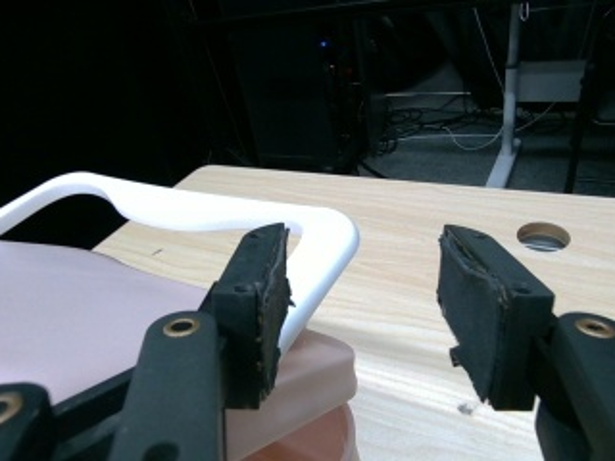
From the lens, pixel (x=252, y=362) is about 7.1 centimetres away.
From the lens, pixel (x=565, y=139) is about 167.5 centimetres away.
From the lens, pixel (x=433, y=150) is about 184.1 centimetres away.
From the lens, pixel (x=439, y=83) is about 207.0 centimetres away.
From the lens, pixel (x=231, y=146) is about 159.6 centimetres away.
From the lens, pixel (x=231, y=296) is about 6.8 centimetres away.
